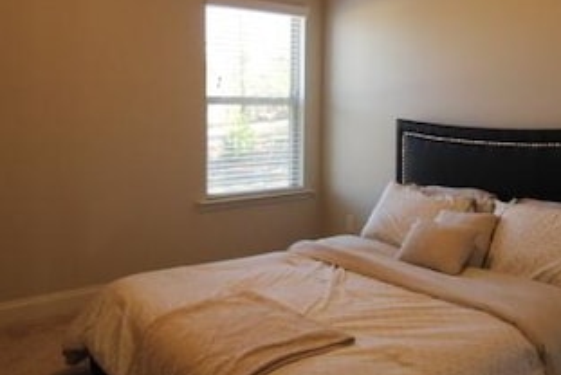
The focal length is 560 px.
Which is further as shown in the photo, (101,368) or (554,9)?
(554,9)

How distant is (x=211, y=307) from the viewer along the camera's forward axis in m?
2.18

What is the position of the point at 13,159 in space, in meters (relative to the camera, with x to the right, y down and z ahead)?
(-1.56, -0.17, 3.31)

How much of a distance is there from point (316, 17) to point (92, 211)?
7.41ft

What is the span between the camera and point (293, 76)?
14.5ft

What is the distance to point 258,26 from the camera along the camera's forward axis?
417 cm

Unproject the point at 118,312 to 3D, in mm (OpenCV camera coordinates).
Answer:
(-671, 510, 2391)

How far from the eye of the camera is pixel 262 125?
4.32m

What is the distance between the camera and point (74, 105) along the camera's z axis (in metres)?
3.45

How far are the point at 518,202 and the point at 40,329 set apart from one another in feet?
9.02

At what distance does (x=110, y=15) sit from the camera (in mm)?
3500

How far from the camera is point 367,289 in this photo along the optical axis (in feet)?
8.09

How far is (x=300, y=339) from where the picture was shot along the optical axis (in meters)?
1.88

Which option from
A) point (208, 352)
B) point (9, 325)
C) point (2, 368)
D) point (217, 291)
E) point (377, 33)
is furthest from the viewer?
point (377, 33)

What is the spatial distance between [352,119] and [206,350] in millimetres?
2781

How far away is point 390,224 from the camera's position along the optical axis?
3190 millimetres

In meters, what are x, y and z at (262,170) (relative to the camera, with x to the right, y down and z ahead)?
(-0.14, -0.14, 4.36)

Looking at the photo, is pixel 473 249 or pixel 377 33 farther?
pixel 377 33

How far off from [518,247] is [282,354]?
1.41 m

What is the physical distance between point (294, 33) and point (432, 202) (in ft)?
6.44

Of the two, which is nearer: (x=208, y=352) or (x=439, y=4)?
(x=208, y=352)

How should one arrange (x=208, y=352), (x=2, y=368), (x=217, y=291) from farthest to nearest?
(x=2, y=368)
(x=217, y=291)
(x=208, y=352)

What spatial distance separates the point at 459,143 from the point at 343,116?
3.84ft
